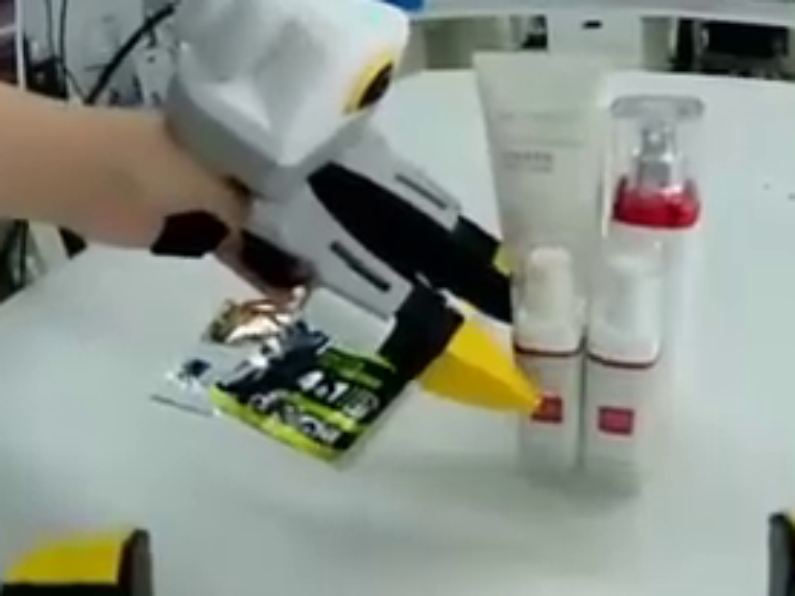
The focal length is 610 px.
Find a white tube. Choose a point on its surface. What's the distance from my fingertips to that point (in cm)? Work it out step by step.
Where the fingertips would meet: at (509, 507), depth ≈ 12.8 cm
White tube: at (542, 99), depth ≈ 24.5 cm
Forward = object depth − fingertip depth = 24.5 − 12.8 = 11.7 cm
Right of the fingertips ≈ 2.4 cm
Down from the fingertips ≈ -12.3 cm
Distance = √(forward² + right² + down²) = √(11.7² + 2.4² + (-12.3)²) = 17.1 cm
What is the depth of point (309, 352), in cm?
38.6
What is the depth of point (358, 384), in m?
0.354
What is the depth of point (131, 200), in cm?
20.8
